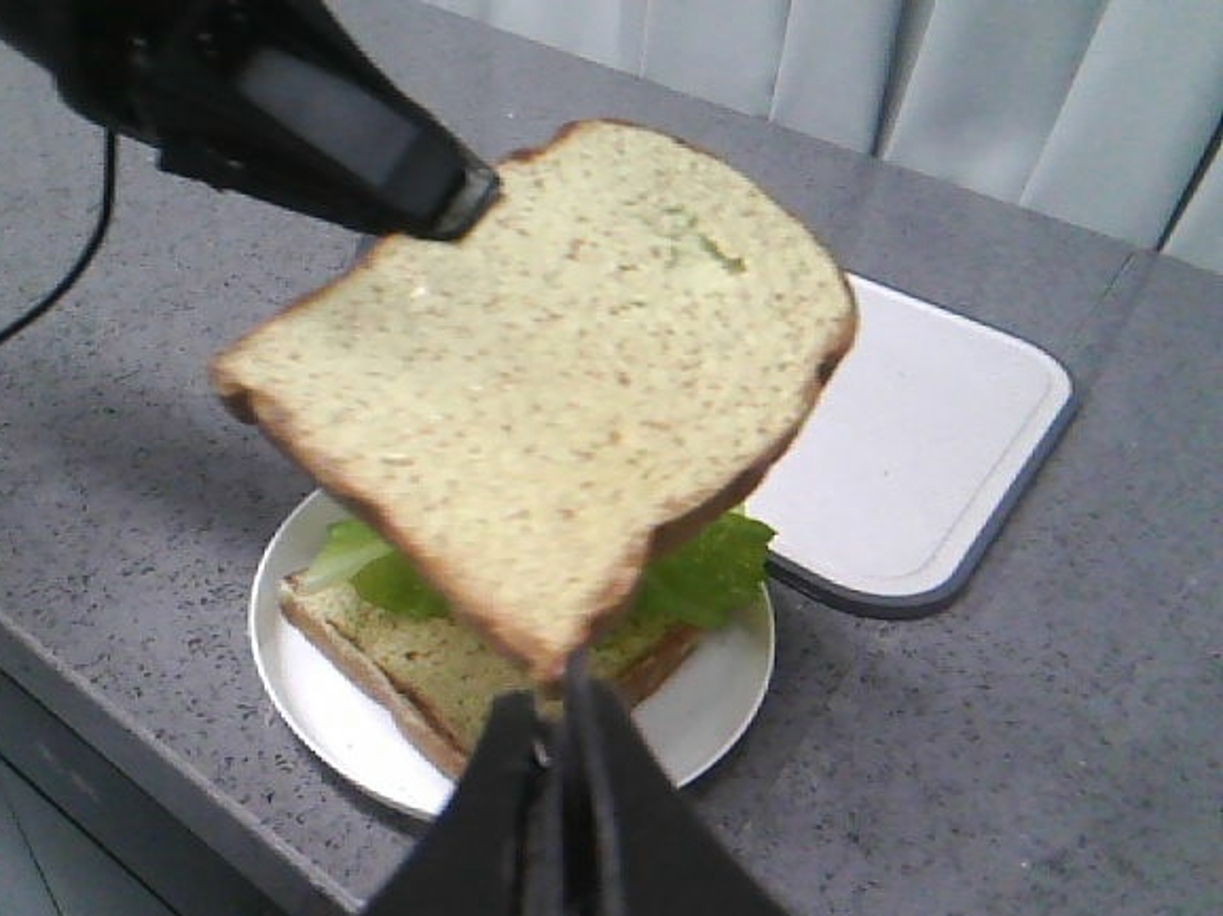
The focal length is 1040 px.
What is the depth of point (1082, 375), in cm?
55.1
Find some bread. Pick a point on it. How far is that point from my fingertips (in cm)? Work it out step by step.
Where the fingertips would meet: pixel (566, 769), depth: about 11.7 cm
Bread: pixel (538, 396), depth: about 23.7 cm
Forward = object depth - fingertip depth = 23.7 - 11.7 = 12.0 cm
Right of the fingertips: about -0.3 cm
Down from the fingertips: about -5.2 cm
Distance = sqrt(forward^2 + right^2 + down^2) = sqrt(12.0^2 + (-0.3)^2 + (-5.2)^2) = 13.1 cm
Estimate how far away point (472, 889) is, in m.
0.07
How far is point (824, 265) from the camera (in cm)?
26.0
